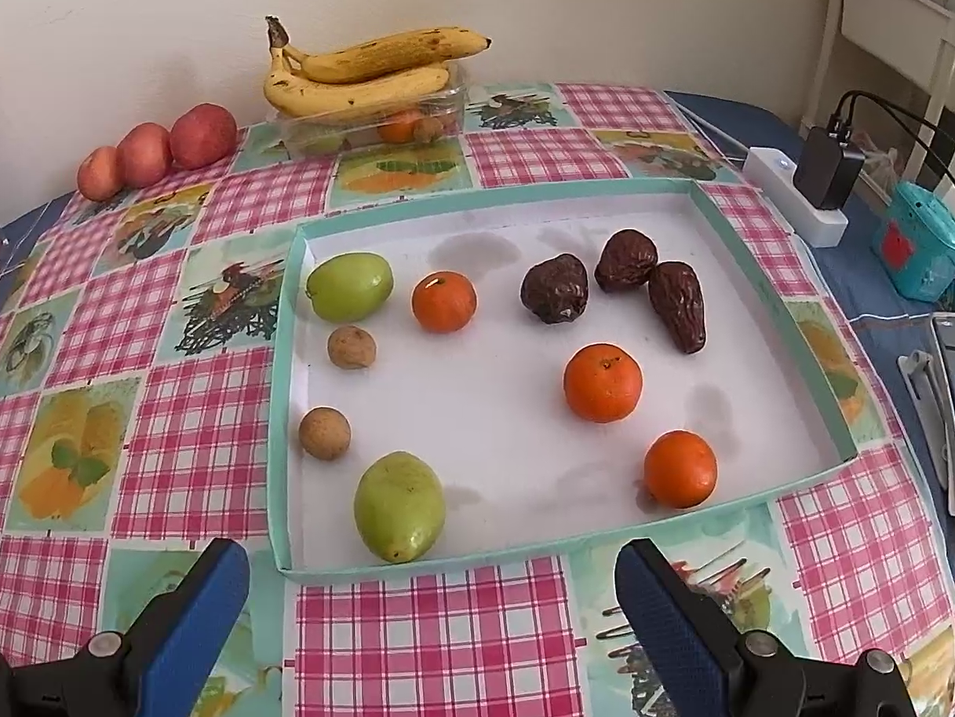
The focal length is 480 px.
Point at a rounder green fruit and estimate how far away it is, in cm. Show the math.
Pixel: (349, 286)
Endpoints: (310, 303), (391, 271)
Apparent span = sqrt((391 - 310)^2 + (303 - 271)^2) = 87 px
Real span ≈ 4.9 cm
Distance = focal length * real span / apparent span = 480 * 4.9 / 87 = 27.0 cm
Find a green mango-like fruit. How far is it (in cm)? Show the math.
Pixel: (400, 506)
Endpoints: (364, 472), (435, 544)
Apparent span = sqrt((435 - 364)^2 + (544 - 472)^2) = 101 px
Real span ≈ 4.1 cm
Distance = focal length * real span / apparent span = 480 * 4.1 / 101 = 19.5 cm
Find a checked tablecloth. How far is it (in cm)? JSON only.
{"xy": [431, 657], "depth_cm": 18.4}
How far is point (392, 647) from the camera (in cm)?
18.9
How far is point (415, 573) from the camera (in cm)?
19.1
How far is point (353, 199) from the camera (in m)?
0.35
